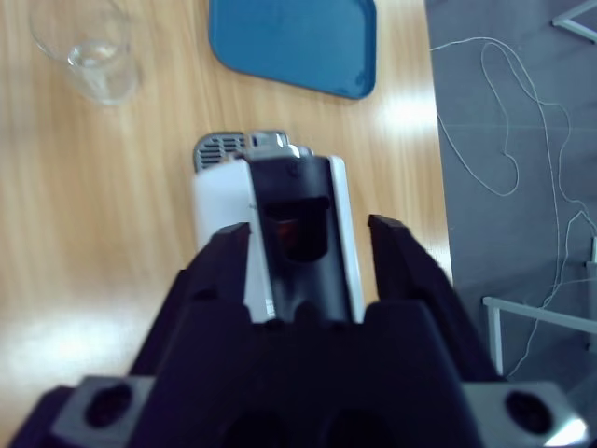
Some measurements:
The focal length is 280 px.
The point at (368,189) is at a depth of 0.433 m.
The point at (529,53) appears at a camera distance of 1.781 m.
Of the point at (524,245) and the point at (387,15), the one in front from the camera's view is the point at (387,15).
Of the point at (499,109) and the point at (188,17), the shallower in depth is the point at (188,17).
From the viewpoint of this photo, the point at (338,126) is 0.409 m away.
